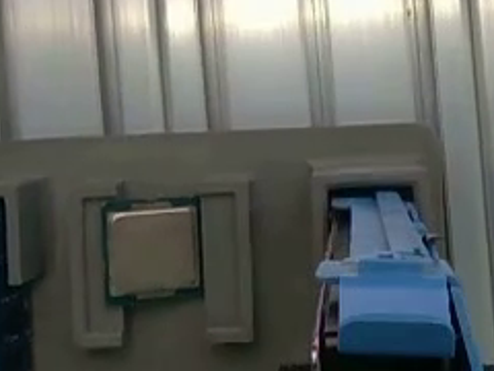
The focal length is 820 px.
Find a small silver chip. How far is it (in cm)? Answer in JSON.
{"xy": [149, 242], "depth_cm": 29.3}
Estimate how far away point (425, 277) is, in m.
0.14
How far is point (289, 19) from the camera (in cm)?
31.5
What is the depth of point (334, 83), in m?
0.32
